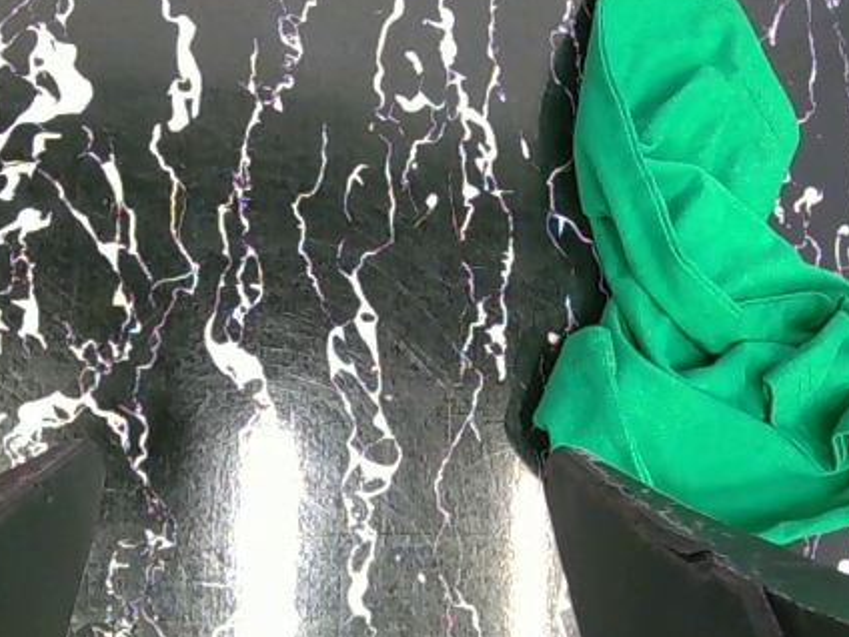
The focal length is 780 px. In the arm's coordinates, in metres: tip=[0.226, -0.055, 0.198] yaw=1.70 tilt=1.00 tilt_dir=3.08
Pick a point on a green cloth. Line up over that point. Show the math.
Green cloth: pixel (795, 407)
Going straight down, the gripper lands at: (196, 455)
Error right in the picture ≈ 0.299 m
Error up in the picture ≈ 0.028 m
Picture right, in the arm's axes = (cos(yaw), sin(yaw)) = (cos(1.70), sin(1.70)) = (-0.129, 0.992)
Picture up, in the arm's axes = (-sin(yaw), cos(yaw)) = (-0.992, -0.129)
Move = error right × picture right + error up × picture up = 0.299 × (-0.129, 0.992) + 0.028 × (-0.992, -0.129) = (-0.066, 0.293) m
Target = tip + move = (0.226, -0.055) + (-0.066, 0.293) = (0.160, 0.238) m
Length of the move = √((-0.066)² + 0.293²) = 0.300 m
Already lined up (within 0.02 m)? 0.300 ≥ 0.02, so no
